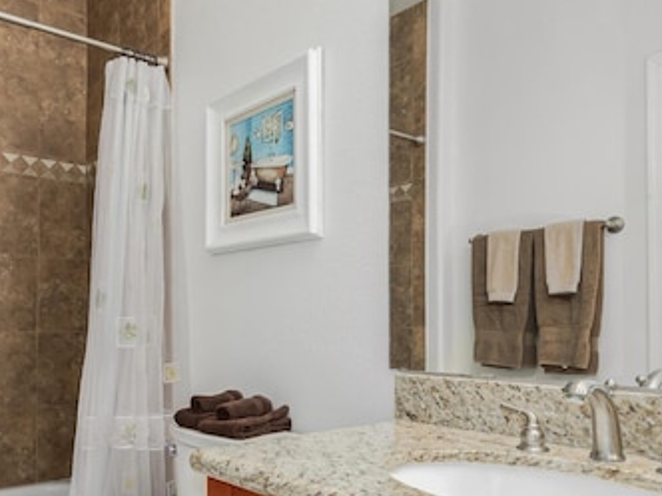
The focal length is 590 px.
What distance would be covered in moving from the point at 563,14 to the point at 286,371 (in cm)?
103

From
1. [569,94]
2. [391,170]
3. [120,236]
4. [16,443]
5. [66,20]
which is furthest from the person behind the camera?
[66,20]

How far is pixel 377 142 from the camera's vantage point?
1507 mm

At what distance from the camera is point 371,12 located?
1547mm

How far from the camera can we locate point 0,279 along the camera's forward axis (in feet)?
7.64

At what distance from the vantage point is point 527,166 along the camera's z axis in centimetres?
125

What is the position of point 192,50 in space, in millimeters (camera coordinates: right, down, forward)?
(-505, -699, 2141)

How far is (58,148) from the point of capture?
2.61 metres

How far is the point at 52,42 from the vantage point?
8.62 feet

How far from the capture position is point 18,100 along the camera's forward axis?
2487mm

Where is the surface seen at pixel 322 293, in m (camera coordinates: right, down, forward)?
(-0.03, 0.13, 1.60)

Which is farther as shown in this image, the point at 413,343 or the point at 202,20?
the point at 202,20

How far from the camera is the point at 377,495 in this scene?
2.42 feet

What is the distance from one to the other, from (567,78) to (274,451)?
85 centimetres

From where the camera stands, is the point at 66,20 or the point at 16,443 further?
the point at 66,20

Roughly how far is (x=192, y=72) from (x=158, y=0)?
42cm

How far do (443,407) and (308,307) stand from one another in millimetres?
493

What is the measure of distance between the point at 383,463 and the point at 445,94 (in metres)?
0.81

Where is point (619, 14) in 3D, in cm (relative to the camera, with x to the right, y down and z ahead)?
(47, -38, 116)

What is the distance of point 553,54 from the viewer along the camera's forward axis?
1.25 metres

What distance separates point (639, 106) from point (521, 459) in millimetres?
608

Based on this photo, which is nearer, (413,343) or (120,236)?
(413,343)

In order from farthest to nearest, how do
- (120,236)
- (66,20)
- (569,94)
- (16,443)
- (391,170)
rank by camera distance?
(66,20), (16,443), (120,236), (391,170), (569,94)
